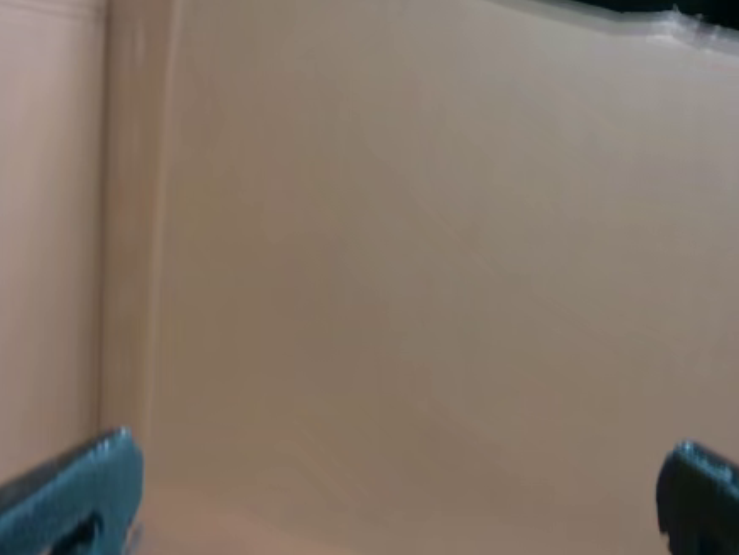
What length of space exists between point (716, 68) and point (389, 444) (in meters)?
0.559

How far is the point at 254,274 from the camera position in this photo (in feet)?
2.267

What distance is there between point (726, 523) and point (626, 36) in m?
0.549

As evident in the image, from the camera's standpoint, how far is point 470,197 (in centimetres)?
59.4

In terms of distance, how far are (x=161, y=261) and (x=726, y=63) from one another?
672 millimetres

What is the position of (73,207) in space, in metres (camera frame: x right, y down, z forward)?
(-0.361, -0.086, 0.692)

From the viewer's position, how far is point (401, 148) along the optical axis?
0.596m

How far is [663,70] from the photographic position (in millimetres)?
511

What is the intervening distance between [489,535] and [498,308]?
12.45 inches

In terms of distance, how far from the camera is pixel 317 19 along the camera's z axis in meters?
0.576

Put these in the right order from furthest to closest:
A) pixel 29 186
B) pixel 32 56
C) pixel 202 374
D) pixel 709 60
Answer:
pixel 202 374 > pixel 29 186 > pixel 32 56 > pixel 709 60

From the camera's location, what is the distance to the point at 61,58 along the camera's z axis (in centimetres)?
59.7

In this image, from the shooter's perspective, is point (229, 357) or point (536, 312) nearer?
point (536, 312)

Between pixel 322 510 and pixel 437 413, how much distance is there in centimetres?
23.6

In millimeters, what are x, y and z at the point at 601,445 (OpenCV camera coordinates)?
(278, 202, 642)

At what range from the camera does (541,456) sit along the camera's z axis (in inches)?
26.14

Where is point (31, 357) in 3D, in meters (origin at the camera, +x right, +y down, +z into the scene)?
(-0.428, 0.102, 0.722)

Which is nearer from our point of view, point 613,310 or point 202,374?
point 613,310

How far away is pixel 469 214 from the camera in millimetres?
600

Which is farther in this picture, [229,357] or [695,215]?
[229,357]

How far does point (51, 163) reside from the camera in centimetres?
63.7

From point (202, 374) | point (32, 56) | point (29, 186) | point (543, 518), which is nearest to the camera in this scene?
point (32, 56)

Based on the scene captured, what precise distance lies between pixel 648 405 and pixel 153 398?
65.5cm
